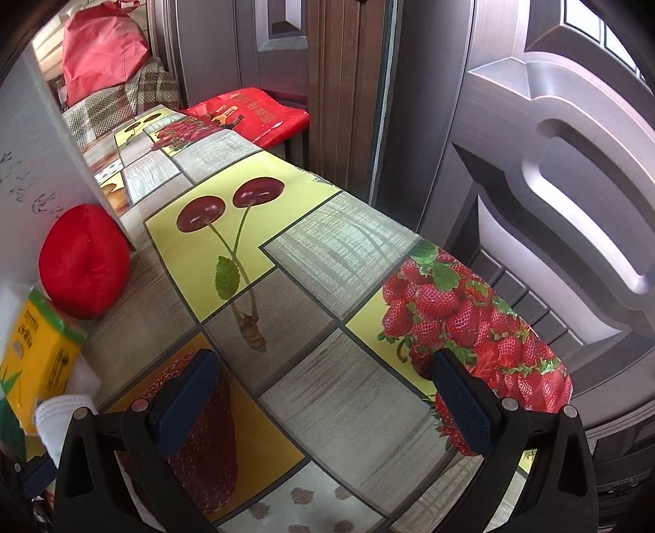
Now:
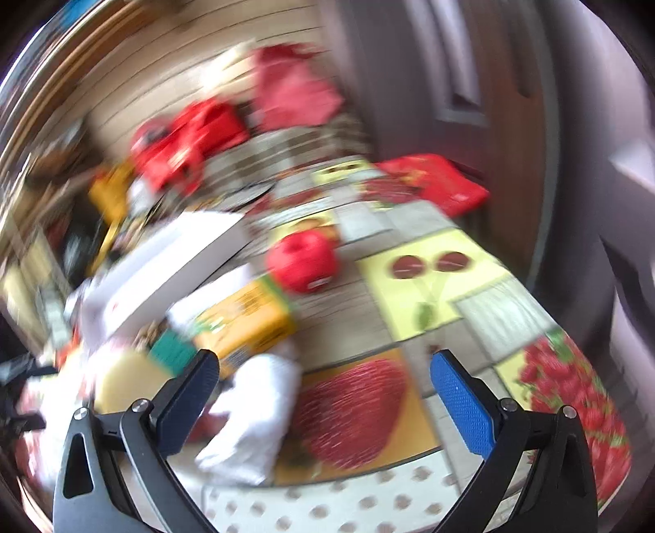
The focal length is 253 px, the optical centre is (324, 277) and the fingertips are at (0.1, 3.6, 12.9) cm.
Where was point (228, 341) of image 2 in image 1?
[25, 393]
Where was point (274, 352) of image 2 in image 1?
[70, 389]
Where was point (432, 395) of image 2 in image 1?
[267, 388]
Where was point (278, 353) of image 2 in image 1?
[75, 386]
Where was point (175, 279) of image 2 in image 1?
out of view
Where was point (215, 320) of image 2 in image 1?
[8, 374]
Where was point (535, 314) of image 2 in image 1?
[385, 232]
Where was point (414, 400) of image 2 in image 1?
[249, 401]
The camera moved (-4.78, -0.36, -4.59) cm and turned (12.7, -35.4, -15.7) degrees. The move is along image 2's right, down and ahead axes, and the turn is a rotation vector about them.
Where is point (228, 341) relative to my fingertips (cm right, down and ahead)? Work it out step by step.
Match in image 1: (25, 393)
Lens distortion: too large to triangulate
Estimated depth ~ 15.6 cm
Right of the camera ~ -6.4 cm
Down from the camera ~ 4.3 cm
Offset = (right, down, depth) - fingertips = (-6.4, 4.3, 15.6) - (0.1, 3.6, 12.9) = (-6.5, 0.7, 2.7) cm
Would the fingertips close on that exact spot? no
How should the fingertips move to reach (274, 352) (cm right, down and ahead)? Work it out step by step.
Match in image 1: (70, 389)
Lens distortion: too large to triangulate
Estimated depth ~ 17.3 cm
Right of the camera ~ -3.6 cm
Down from the camera ~ 5.4 cm
Offset = (right, down, depth) - fingertips = (-3.6, 5.4, 17.3) - (0.1, 3.6, 12.9) = (-3.7, 1.8, 4.4) cm
Would the fingertips close on that exact spot? no
